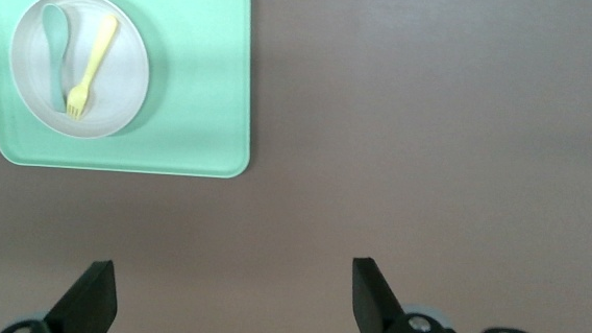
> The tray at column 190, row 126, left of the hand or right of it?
Left.
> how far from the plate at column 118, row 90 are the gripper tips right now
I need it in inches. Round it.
Roughly 18in.
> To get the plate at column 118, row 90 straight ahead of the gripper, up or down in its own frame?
Up.
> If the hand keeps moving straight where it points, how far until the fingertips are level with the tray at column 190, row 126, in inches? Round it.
Roughly 16in.
